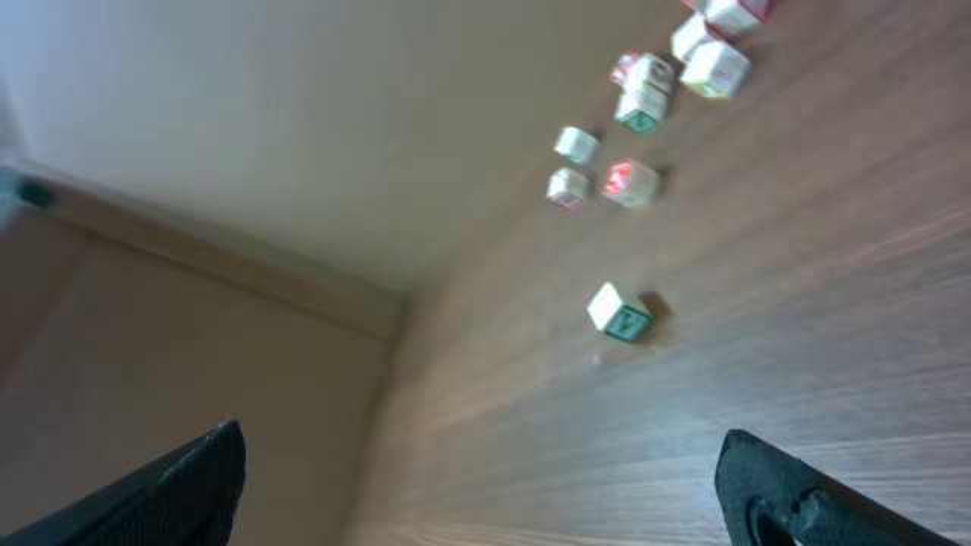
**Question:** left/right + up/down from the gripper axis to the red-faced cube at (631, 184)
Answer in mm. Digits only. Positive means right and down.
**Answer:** [125, 34]

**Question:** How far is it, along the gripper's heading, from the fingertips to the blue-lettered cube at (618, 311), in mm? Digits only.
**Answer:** 245

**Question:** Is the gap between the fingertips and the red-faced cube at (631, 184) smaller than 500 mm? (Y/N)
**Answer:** Y

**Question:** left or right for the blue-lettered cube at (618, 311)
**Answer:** right

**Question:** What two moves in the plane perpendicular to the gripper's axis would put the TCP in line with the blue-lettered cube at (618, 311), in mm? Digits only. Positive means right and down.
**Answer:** [99, 105]

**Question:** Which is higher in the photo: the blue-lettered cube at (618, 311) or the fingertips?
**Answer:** the blue-lettered cube at (618, 311)

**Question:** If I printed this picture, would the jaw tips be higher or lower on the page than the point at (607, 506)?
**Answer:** higher

